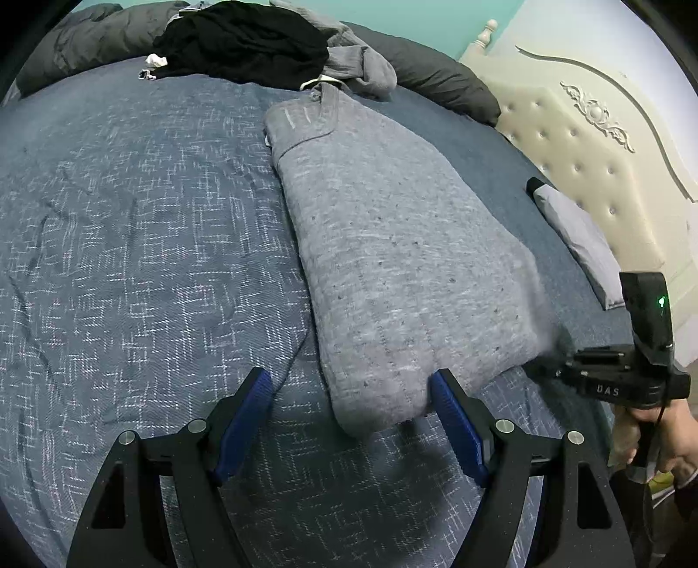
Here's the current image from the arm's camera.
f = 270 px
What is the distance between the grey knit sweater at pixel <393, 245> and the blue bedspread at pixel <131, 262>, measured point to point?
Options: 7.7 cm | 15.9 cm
15.9 cm
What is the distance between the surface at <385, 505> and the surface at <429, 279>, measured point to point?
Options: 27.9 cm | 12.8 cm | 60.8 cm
12.8 cm
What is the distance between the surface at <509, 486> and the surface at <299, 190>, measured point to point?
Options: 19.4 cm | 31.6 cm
19.4 cm
